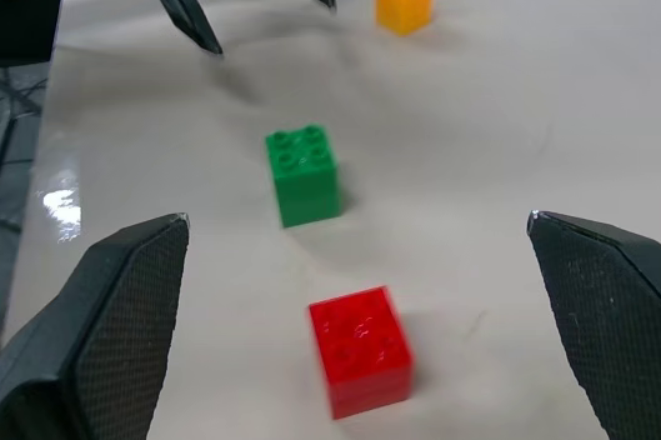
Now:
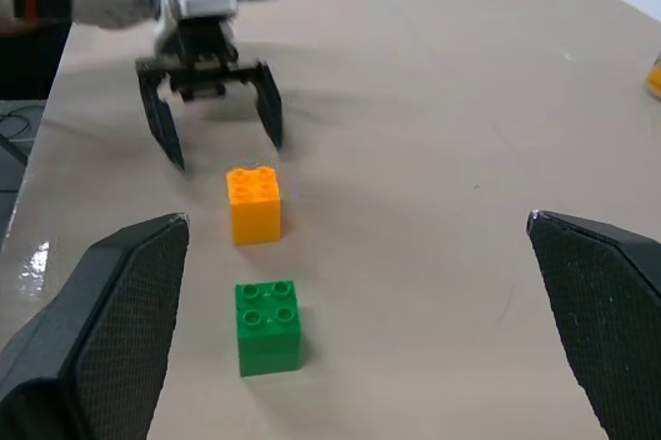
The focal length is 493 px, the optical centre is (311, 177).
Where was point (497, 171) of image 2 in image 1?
[528, 23]
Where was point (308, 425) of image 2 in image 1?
[358, 266]
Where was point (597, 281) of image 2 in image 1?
on the gripper
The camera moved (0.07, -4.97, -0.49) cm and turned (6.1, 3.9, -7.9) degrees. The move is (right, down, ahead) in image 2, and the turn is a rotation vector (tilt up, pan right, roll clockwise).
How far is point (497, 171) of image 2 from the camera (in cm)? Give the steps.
Same point in image 1: (528, 23)
Lens distortion: small
With the camera's turn undone = (528, 23) rotated by (-6.1, -3.9, 7.9) degrees = (499, 109)
Parallax in y = 109 - 171 = -62 px
Pixels from centre = 109 - 177 = -68 px
Depth = (focal length × move down - pixels from centre × move ahead) / parallax = (493 × (-4.97) - (-68) × (-0.49)) / (-62) = (-2450.21 - 33.32) / (-62) = -2483.53 / (-62) = 40.1 cm
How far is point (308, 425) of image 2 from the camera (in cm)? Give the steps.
Same point in image 1: (358, 266)
Lens distortion: small
With the camera's turn undone = (358, 266) rotated by (-6.1, -3.9, 7.9) degrees = (309, 324)
Parallax in y = 324 - 425 = -101 px
Pixels from centre = 324 - 177 = 147 px
Depth = (focal length × move down - pixels from centre × move ahead) / parallax = (493 × (-4.97) - 147 × (-0.49)) / (-101) = (-2450.21 - (-72.03)) / (-101) = -2378.18 / (-101) = 23.5 cm
